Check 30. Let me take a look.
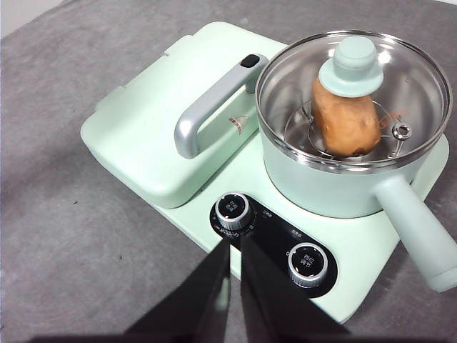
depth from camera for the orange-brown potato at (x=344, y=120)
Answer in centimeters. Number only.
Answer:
26.9
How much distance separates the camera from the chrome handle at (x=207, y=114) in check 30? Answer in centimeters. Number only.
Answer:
30.9
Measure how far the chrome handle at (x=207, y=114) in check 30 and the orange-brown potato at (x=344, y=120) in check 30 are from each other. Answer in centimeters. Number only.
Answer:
12.5
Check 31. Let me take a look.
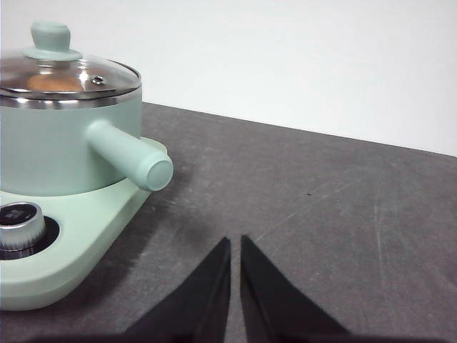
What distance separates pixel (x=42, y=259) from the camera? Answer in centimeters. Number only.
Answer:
21.6
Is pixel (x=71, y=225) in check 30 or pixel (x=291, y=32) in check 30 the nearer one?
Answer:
pixel (x=71, y=225) in check 30
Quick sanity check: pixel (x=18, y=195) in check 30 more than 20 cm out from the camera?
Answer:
yes
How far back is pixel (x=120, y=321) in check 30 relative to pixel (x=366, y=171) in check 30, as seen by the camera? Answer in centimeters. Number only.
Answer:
9.7
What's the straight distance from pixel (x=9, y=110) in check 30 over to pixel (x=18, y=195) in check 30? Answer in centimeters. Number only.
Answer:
19.0
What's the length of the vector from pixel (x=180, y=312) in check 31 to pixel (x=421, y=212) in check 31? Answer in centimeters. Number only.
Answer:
47.1
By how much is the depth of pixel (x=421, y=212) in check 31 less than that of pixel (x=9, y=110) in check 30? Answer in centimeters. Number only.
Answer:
8.8
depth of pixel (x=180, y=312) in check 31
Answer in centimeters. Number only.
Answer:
7.4
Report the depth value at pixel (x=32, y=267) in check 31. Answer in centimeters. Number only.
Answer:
20.9
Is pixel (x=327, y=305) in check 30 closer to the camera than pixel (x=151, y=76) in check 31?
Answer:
yes
